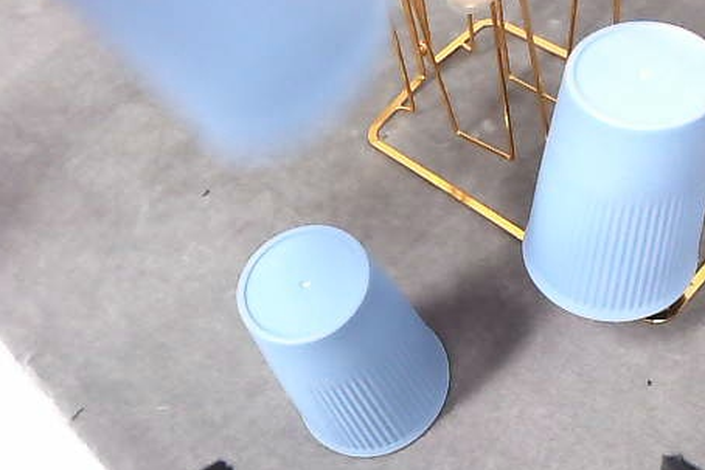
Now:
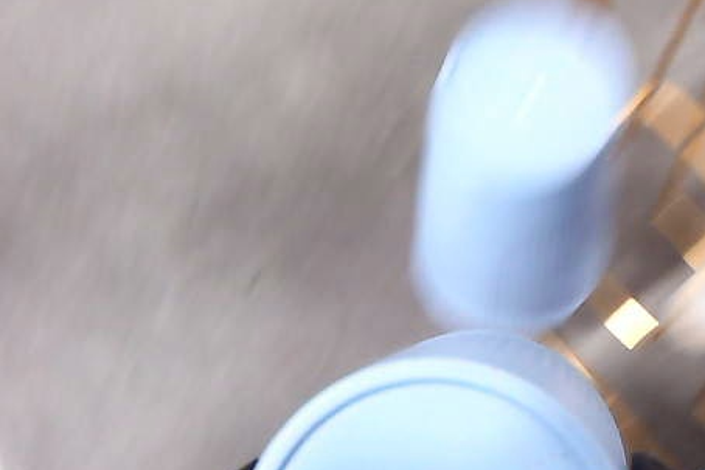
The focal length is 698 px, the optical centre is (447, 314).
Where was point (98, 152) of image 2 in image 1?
[85, 134]
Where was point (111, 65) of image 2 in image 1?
[92, 79]
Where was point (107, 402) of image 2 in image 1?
[98, 292]
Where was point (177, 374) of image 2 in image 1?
[152, 262]
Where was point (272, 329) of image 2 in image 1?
[224, 218]
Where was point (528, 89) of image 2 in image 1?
out of view
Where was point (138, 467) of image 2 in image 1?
[125, 331]
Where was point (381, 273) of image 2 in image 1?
[304, 166]
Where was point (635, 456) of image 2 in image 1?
on the gripper
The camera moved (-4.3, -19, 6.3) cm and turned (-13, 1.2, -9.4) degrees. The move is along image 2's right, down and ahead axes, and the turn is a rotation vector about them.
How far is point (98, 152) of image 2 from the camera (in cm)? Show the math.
In image 1: (85, 134)
Lens distortion: small
Without the rotation = (85, 134) rotated by (13, -1.2, 9.4) degrees = (80, -119)
Parallax in y = -119 − 152 = -271 px
Pixels from centre = -119 − 314 = -433 px
Depth = (focal length × move down − pixels from centre × move ahead) ÷ parallax = (698 × (-19) − (-433) × 6.3) ÷ (-271) = (-13262 − (-2727.9)) ÷ (-271) = -10534.1 ÷ (-271) = 38.9 cm
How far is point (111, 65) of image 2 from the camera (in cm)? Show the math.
In image 1: (92, 79)
Lens distortion: small
Without the rotation = (92, 79) rotated by (13, -1.2, 9.4) degrees = (91, -186)
Parallax in y = -186 − 65 = -251 px
Pixels from centre = -186 − 314 = -500 px
Depth = (focal length × move down − pixels from centre × move ahead) ÷ parallax = (698 × (-19) − (-500) × 6.3) ÷ (-251) = (-13262 − (-3150)) ÷ (-251) = -10112 ÷ (-251) = 40.3 cm
